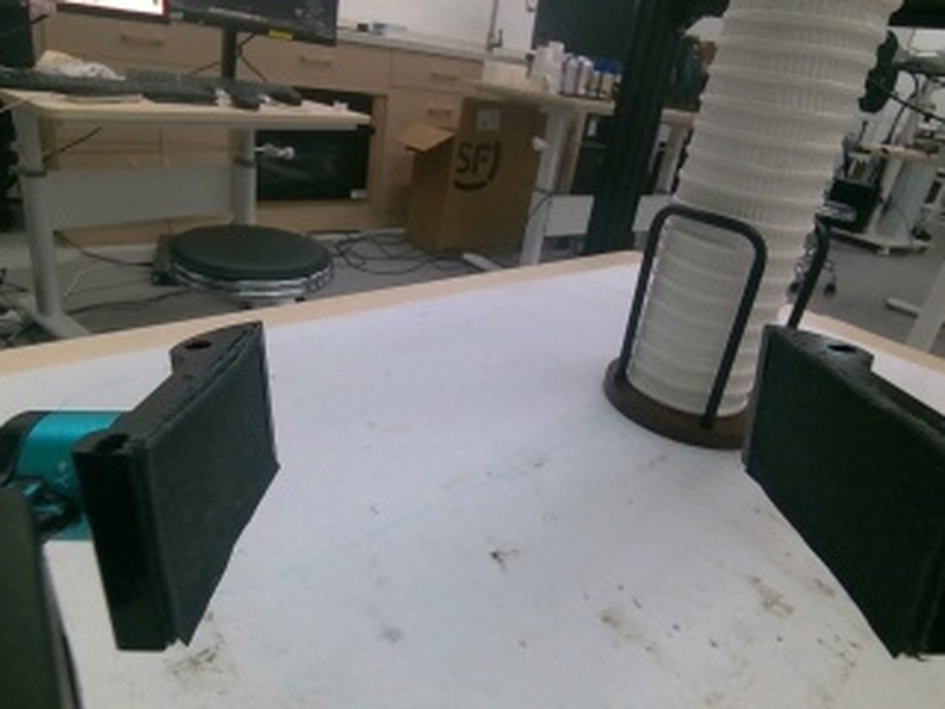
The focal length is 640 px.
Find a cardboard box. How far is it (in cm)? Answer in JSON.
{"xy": [476, 163], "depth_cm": 260.8}
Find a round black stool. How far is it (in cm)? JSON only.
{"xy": [261, 264], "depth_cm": 117.4}
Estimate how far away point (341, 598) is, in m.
0.23
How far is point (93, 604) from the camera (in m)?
0.22
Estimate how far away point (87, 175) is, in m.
1.61
